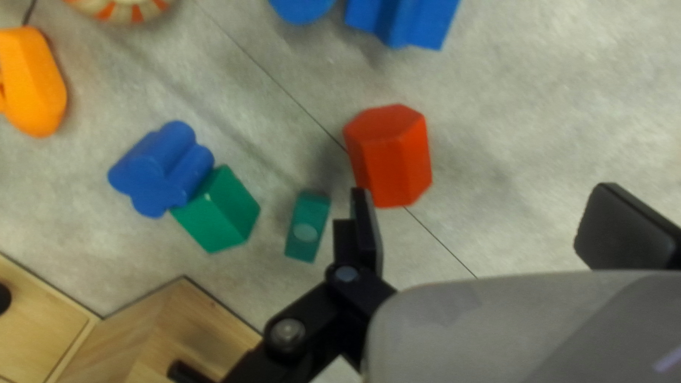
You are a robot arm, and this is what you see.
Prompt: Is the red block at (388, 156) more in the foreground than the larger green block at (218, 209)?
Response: yes

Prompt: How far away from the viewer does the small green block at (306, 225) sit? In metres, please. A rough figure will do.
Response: The small green block at (306, 225) is at a depth of 0.23 metres.

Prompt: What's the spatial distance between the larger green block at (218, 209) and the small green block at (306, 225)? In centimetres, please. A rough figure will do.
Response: As the crow flies, the larger green block at (218, 209) to the small green block at (306, 225) is 5 centimetres.

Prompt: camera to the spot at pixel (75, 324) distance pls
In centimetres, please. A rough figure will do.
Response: From the viewpoint of this photo, the spot at pixel (75, 324) is 36 centimetres away.

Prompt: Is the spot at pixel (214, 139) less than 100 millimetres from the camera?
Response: no

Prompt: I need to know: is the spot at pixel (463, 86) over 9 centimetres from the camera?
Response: yes

